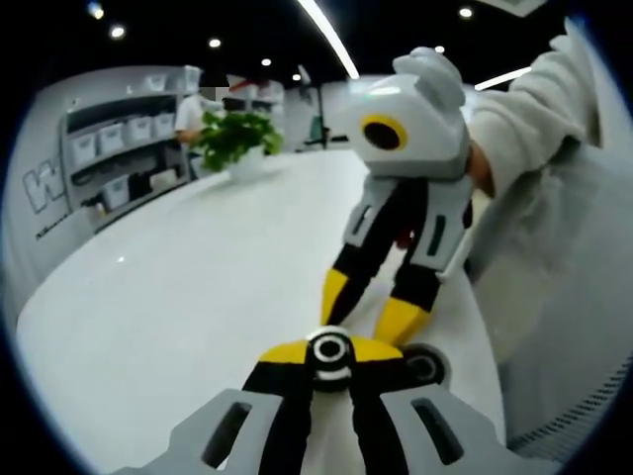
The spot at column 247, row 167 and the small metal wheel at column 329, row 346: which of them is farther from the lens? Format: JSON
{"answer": "spot at column 247, row 167"}

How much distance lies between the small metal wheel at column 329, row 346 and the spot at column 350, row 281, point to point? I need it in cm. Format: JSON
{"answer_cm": 4.7}

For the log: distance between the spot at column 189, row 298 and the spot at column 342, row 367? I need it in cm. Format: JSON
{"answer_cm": 18.4}

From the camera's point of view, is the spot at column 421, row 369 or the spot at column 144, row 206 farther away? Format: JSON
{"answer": "spot at column 144, row 206"}

